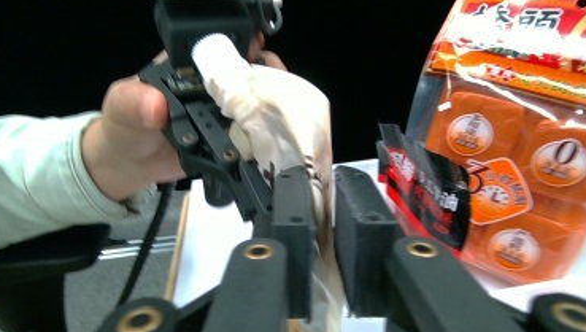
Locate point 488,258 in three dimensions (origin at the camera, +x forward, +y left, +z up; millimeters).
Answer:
(300, -171, -81)

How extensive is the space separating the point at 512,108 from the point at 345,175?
0.790 feet

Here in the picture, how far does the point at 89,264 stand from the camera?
1.225 feet

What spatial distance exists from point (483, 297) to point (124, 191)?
0.27 m

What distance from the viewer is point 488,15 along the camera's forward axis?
29.3cm

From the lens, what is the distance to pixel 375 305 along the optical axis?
78 millimetres

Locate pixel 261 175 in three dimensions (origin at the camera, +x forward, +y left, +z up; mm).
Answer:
(141, 13, -4)

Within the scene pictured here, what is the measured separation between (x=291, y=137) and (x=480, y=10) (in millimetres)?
269

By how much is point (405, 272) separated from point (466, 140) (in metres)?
0.27

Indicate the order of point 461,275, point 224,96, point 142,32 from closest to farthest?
point 461,275 → point 224,96 → point 142,32

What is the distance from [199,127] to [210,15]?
6.4cm

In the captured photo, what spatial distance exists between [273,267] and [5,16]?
44.49 inches

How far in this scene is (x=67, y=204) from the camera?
0.28m

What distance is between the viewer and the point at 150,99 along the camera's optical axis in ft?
0.58

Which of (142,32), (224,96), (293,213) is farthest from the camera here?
(142,32)

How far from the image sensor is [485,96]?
28.7cm

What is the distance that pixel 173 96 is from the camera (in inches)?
7.27

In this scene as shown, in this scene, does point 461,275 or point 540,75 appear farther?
point 540,75

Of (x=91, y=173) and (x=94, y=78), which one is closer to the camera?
(x=91, y=173)

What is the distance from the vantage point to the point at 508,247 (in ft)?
0.95

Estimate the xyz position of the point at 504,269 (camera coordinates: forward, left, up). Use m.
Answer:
(0.294, -0.181, -0.089)

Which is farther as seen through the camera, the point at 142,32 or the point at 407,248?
the point at 142,32

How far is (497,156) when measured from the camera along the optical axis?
0.944ft
